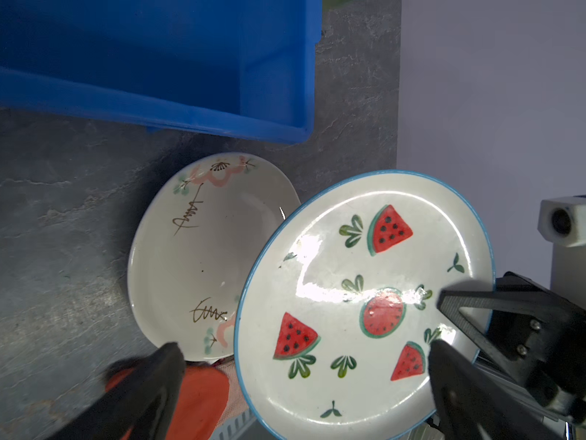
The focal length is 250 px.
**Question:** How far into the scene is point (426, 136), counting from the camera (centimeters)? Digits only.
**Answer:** 54.1

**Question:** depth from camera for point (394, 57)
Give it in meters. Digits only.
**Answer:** 0.498

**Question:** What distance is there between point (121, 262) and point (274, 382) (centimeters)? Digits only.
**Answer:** 15.7

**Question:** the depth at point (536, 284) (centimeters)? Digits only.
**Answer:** 20.3

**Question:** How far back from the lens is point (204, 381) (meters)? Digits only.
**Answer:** 0.276

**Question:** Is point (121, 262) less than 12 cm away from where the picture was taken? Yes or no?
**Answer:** No.

